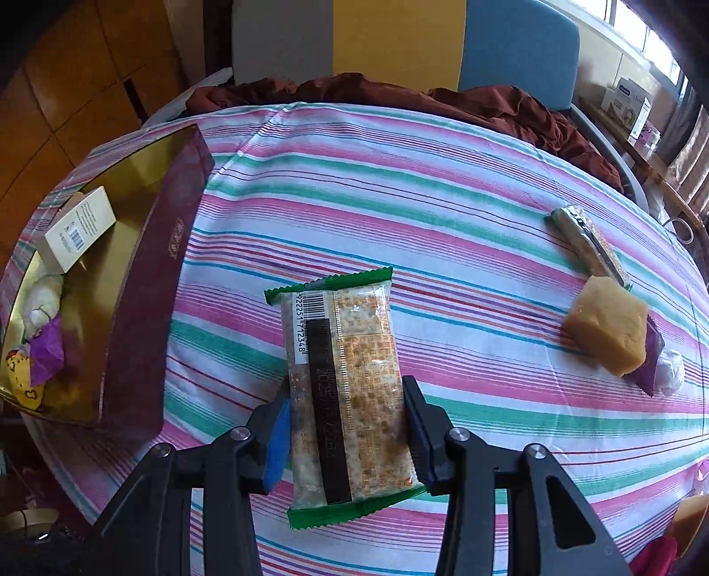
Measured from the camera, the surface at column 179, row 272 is 169 mm away.
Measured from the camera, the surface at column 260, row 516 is 105 mm away.
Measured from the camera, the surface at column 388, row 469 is 90 mm away.
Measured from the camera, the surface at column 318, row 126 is 260 mm away.
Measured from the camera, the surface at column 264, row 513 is 106 mm away.
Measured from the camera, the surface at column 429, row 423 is 83 mm away.
